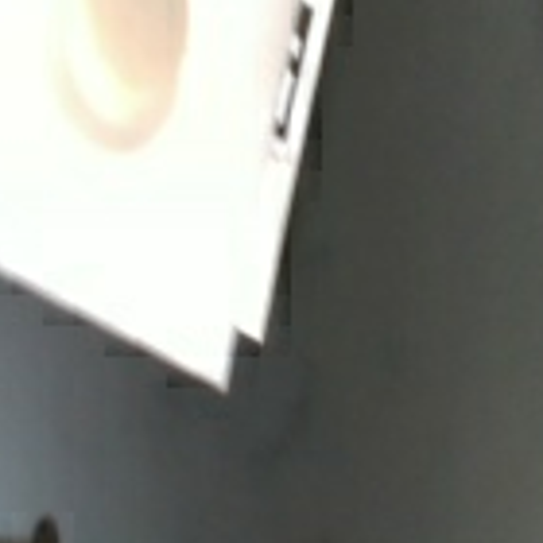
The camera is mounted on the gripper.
Seen from the camera, which is farther off, pixel <389, 339> or pixel <188, 312>? -> pixel <389, 339>
I want to know how far pixel <343, 223> is from the camera. -> about 17.4 cm
What's the z-distance of pixel <513, 285> from the camera? -> about 18.0 cm
What's the z-distance of pixel <288, 354> from the camera? -> about 18.0 cm
Estimate how far from the lens pixel <436, 5> is. -> about 16.3 cm
Please report the distance between the lens and pixel <188, 506>. -> about 18.8 cm
